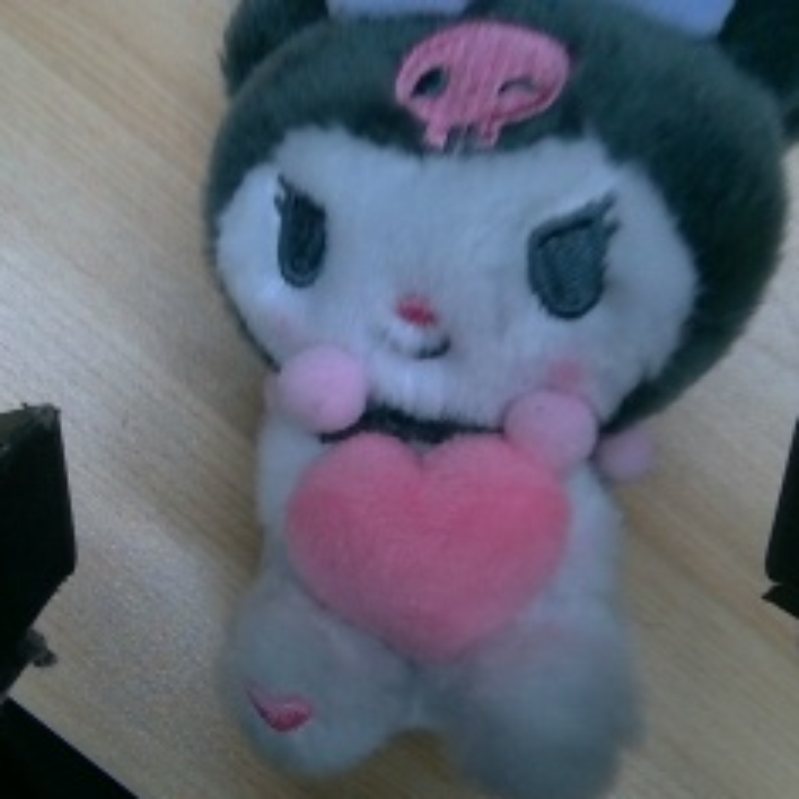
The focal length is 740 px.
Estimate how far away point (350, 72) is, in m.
0.084
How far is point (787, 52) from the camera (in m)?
0.091
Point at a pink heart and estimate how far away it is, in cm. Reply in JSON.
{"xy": [428, 533], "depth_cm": 7.9}
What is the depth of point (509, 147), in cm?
7.7
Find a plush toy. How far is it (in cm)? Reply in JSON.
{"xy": [495, 191], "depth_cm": 7.7}
